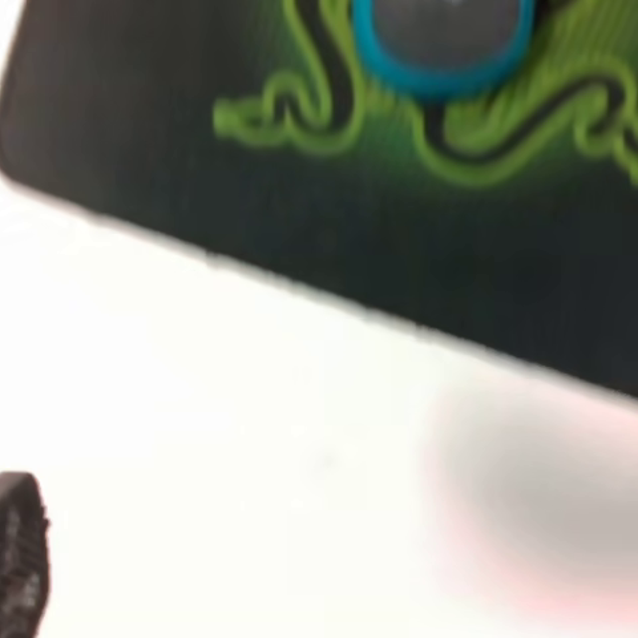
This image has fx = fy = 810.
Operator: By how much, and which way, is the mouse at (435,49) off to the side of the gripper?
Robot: I'd say 3.5 cm to the right.
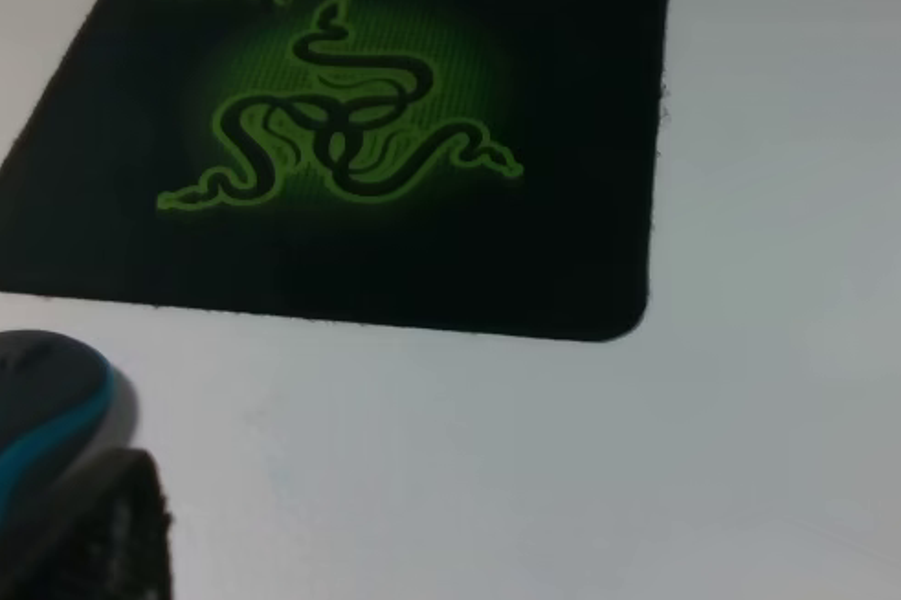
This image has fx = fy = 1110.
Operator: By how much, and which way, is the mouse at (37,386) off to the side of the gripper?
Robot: I'd say 17.2 cm to the left.
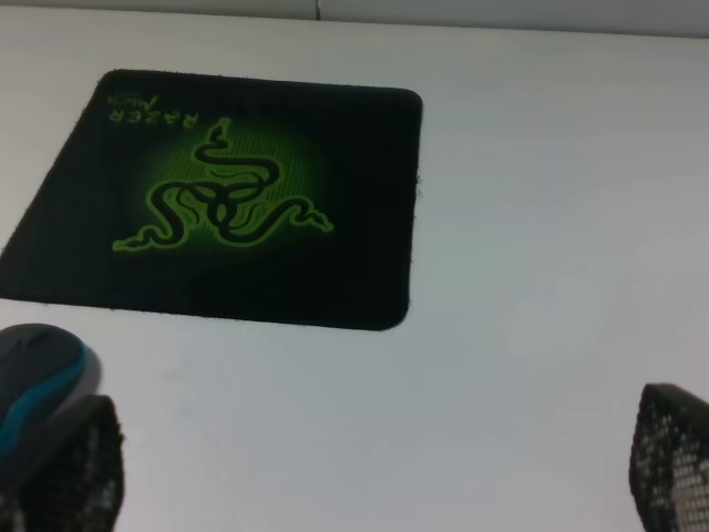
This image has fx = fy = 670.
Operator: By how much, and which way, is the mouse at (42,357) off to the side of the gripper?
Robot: I'd say 17.2 cm to the left.
